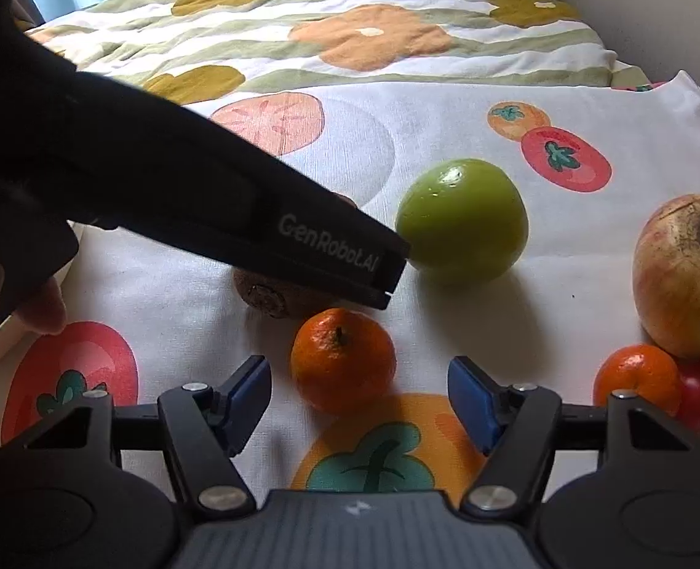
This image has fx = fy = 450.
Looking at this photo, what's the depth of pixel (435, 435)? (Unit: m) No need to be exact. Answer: Looks like 0.16 metres.
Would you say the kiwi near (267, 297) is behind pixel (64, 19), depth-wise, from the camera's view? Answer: no
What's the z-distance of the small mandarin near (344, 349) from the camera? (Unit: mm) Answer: About 155 millimetres.
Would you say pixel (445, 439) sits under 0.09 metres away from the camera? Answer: no
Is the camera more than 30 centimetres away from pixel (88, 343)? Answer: no
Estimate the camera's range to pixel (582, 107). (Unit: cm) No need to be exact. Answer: It's roughly 29 centimetres from the lens.
